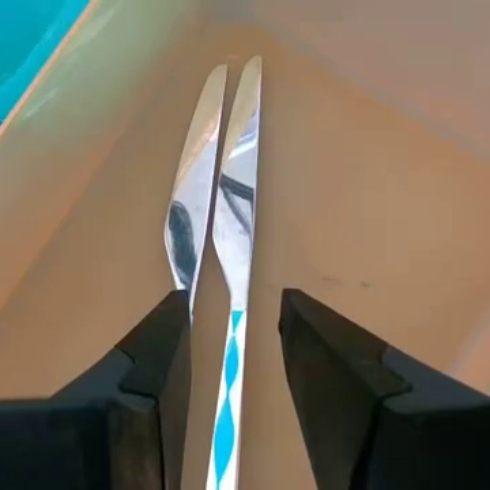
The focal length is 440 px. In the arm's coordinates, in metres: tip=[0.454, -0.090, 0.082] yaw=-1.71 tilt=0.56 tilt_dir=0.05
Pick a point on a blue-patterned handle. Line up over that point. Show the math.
Blue-patterned handle: at (229, 388)
Where the gripper would land: (234, 320)
Gap right in the picture ~ -0.002 m
Gap up in the picture ~ -0.027 m
Picture right, in the arm's axes = (cos(yaw), sin(yaw)) = (cos(-1.71), sin(-1.71)) = (-0.139, -0.990)
Picture up, in the arm's axes = (-sin(yaw), cos(yaw)) = (0.990, -0.139)
Move = gap right * picture right + gap up * picture up = -0.002 * (-0.139, -0.990) + (-0.027) * (0.990, -0.139) = (-0.026, 0.006) m
Goal = tip + move = (0.454, -0.090) + (-0.026, 0.006) = (0.428, -0.084) m
Distance to move = sqrt((-0.026)**2 + 0.006**2) = 0.027 m
Lined up before moving (within 0.02 m)? 0.027 >= 0.02, so no
